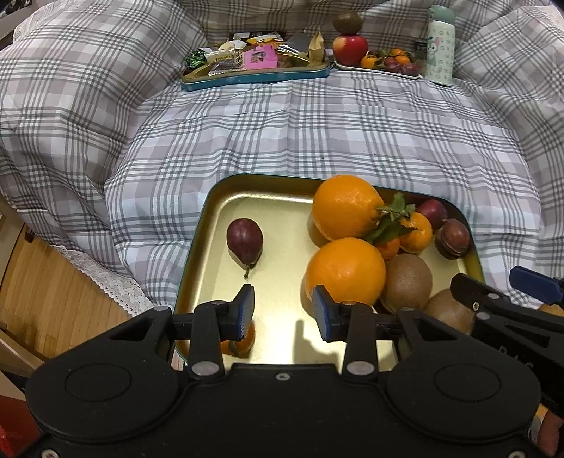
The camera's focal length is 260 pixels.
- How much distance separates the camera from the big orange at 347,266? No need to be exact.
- 199 millimeters.
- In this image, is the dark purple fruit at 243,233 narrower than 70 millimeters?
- Yes.
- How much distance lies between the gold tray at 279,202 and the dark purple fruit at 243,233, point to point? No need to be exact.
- 73 millimeters.
